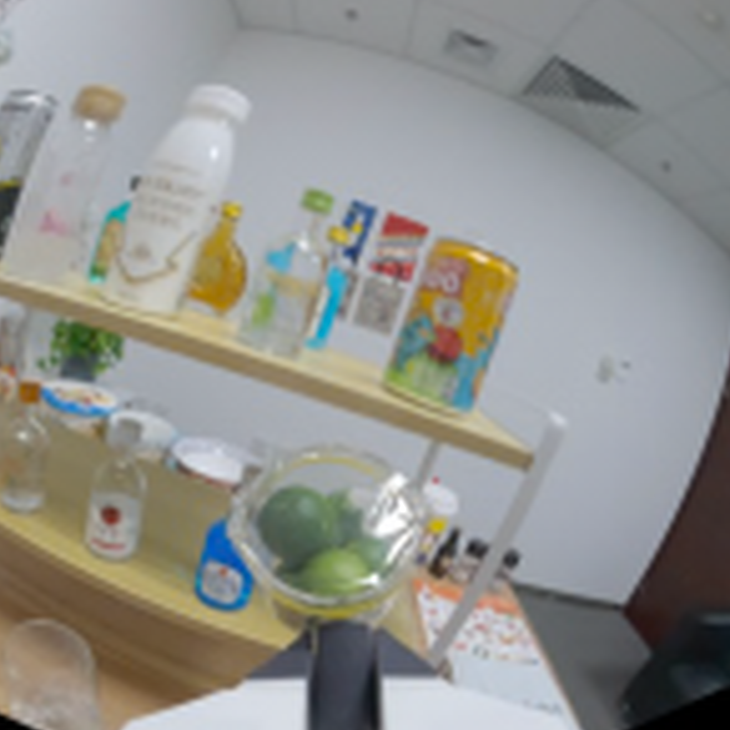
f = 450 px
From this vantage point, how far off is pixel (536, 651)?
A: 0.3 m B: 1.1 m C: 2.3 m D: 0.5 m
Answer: D
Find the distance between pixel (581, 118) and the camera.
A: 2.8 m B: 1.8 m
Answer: B
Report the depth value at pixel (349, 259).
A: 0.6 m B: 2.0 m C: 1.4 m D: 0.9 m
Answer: B
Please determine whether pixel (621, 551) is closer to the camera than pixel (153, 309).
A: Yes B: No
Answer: B
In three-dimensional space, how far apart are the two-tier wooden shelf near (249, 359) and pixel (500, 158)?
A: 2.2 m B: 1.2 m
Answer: A
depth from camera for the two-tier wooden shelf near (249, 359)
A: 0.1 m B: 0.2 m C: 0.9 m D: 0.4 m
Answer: B
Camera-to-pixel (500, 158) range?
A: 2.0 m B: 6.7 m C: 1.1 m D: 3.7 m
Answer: A
